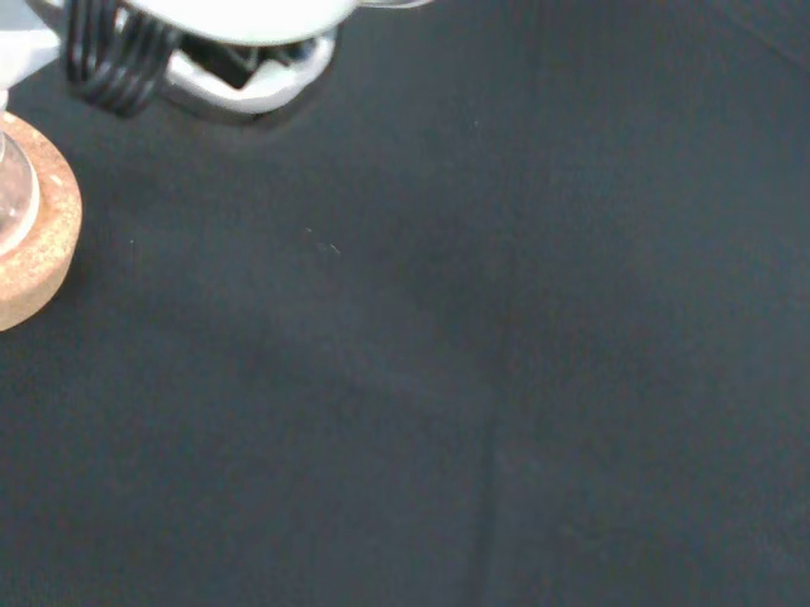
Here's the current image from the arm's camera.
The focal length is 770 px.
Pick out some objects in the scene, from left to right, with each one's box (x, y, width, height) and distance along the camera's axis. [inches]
1. round cork coaster: [0, 113, 82, 218]; 10.2 in
2. clear glass: [0, 100, 39, 157]; 10.0 in

